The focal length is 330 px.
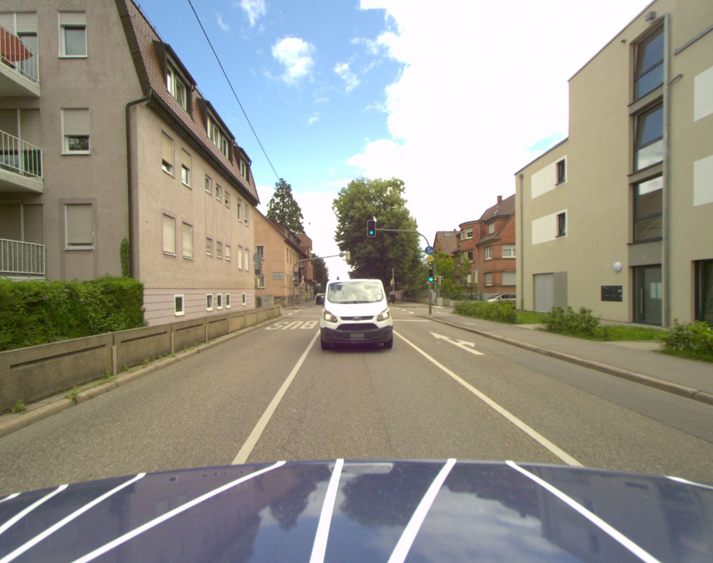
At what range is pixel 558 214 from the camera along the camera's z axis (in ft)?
62.5

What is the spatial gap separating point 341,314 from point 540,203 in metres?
17.2

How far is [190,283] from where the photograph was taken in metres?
12.9

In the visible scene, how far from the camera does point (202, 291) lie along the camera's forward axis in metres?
14.0

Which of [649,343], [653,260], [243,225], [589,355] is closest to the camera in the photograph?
[589,355]

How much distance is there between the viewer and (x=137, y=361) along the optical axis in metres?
6.69

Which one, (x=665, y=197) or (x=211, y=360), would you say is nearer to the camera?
(x=211, y=360)

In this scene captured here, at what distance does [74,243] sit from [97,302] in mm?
3226

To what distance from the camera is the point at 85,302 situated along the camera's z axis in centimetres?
730

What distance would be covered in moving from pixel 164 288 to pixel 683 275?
18.0 meters

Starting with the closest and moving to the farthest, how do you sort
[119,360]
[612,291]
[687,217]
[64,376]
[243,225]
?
1. [64,376]
2. [119,360]
3. [687,217]
4. [612,291]
5. [243,225]

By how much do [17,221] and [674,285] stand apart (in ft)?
71.4

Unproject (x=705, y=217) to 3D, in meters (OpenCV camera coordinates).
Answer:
(11.40, -2.08, 11.53)

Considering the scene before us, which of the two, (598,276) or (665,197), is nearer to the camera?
(665,197)

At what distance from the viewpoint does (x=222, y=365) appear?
7.85m

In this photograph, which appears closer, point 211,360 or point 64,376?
point 64,376

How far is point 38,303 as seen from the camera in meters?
6.20

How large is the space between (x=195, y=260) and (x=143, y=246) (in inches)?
131

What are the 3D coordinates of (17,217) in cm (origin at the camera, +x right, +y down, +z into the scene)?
(-1012, -191, 944)

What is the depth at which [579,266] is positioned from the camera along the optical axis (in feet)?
57.0

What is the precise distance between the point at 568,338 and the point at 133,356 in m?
11.9

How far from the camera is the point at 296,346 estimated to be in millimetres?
10460

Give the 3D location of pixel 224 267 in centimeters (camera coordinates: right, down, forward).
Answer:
(-680, -70, 1661)
